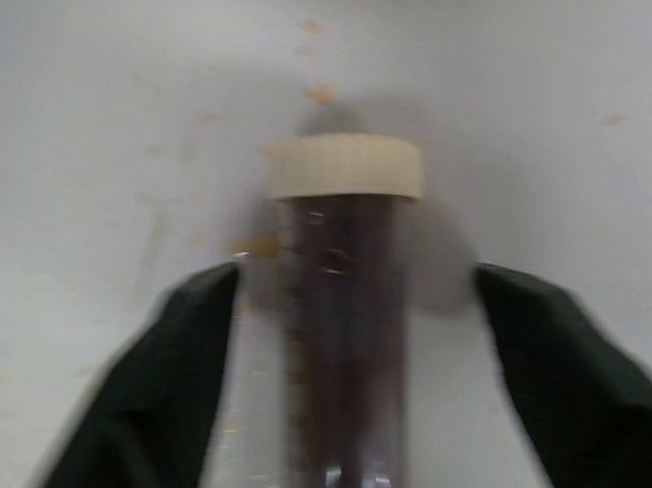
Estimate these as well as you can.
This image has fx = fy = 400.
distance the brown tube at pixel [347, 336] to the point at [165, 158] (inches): 2.8
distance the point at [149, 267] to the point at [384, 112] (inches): 3.0
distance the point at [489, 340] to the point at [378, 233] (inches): 1.6
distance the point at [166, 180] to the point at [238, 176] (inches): 0.8
